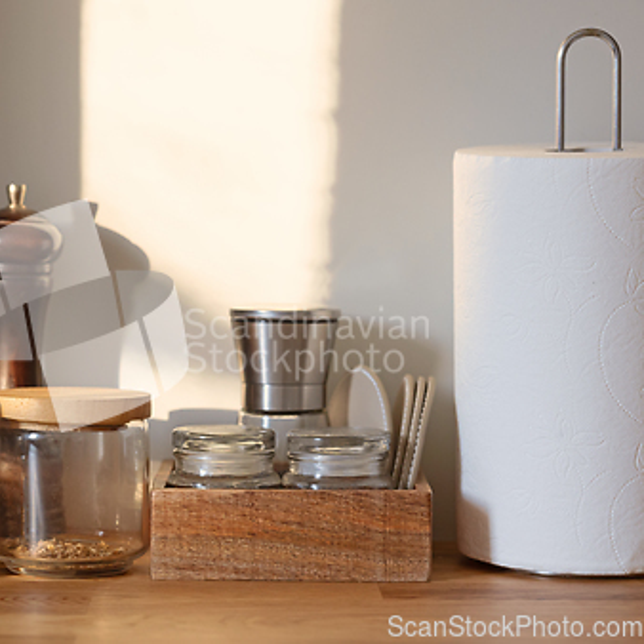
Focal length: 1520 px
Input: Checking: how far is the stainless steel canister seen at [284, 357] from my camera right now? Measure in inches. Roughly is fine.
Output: Close to 39 inches.
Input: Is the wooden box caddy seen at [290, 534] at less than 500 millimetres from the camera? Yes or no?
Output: No.
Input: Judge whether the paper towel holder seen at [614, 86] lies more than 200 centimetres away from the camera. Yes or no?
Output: No.
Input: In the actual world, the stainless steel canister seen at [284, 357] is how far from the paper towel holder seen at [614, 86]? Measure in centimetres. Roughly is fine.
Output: roughly 27 centimetres
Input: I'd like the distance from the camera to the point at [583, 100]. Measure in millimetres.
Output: That's 1022 millimetres.
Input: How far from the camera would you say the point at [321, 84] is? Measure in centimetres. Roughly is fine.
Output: 104 centimetres, roughly.
